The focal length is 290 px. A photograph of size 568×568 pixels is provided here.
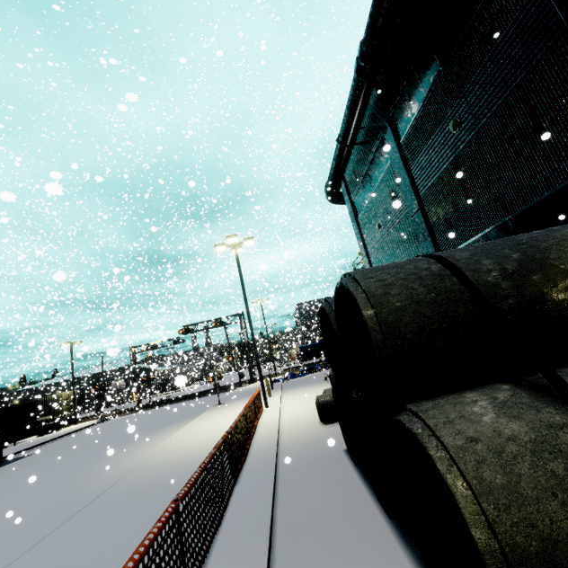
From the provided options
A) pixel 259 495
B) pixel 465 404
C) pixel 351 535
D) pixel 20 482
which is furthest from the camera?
pixel 20 482

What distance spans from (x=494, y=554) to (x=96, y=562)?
19.9ft

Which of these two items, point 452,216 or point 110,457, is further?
point 110,457

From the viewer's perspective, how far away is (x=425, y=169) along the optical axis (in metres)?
12.2

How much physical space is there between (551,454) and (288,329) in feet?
34.7

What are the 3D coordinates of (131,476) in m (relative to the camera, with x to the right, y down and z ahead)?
(-4.79, 6.06, 9.04)

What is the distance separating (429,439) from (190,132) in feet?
20.1

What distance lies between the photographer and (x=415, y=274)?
3667 mm

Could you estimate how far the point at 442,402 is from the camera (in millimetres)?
2923

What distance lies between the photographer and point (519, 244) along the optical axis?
3873 millimetres

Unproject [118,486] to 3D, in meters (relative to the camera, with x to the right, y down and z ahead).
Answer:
(-4.83, 5.91, 8.38)

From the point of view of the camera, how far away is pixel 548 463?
85.1 inches

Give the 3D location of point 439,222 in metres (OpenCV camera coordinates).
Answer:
(6.50, -2.57, 11.97)

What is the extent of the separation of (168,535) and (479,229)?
37.7ft

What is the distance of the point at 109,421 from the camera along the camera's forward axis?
31.5m

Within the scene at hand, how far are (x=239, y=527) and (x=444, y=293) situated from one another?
16.4ft

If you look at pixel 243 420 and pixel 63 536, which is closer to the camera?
pixel 63 536

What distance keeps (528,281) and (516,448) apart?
6.78 feet

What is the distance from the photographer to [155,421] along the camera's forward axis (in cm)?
2331

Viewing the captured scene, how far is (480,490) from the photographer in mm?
2098

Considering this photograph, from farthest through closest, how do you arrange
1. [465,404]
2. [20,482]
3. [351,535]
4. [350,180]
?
[350,180]
[20,482]
[351,535]
[465,404]

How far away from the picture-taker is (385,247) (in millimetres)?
17800

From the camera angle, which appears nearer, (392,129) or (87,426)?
(392,129)
